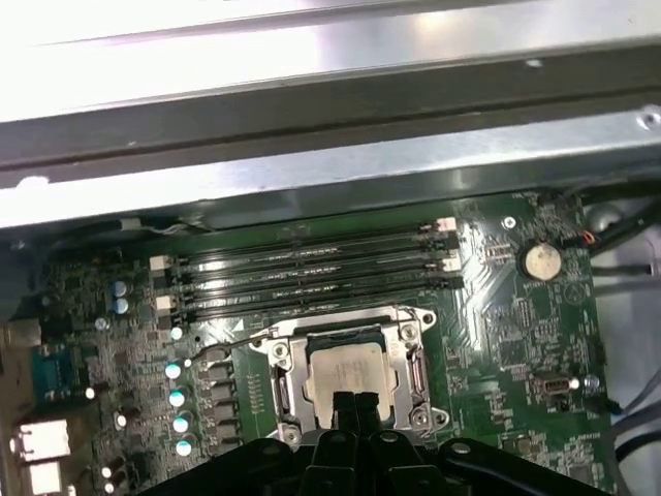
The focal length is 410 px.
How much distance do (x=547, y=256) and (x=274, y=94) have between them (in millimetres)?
198

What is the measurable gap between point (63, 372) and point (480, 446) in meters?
0.212

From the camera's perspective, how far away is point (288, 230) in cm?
22.2

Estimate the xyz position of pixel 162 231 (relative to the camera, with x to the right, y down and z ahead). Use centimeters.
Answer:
(-8.2, -1.0, 20.2)

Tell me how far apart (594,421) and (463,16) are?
25.3 cm

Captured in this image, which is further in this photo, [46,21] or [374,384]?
[46,21]

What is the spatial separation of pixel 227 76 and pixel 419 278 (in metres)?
0.168

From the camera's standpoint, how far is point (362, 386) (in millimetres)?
216

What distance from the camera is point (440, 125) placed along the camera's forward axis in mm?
76

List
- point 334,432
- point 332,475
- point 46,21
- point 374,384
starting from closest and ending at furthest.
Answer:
point 332,475, point 334,432, point 374,384, point 46,21

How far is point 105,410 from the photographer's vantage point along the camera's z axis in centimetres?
22.0

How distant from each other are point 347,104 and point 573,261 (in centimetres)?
20.6

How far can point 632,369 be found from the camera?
242 millimetres

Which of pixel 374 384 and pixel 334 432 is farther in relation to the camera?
pixel 374 384

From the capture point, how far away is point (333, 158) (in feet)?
0.248

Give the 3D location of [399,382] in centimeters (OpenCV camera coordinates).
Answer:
(3.8, 6.9, 21.7)

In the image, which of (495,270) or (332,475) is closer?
(332,475)

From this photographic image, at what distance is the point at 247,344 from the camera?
222 mm

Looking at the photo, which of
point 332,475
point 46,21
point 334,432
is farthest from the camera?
point 46,21

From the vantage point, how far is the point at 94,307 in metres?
0.221

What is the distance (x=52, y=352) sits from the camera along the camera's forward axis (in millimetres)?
216

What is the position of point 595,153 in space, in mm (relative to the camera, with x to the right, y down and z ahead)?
(53, -19, 80)
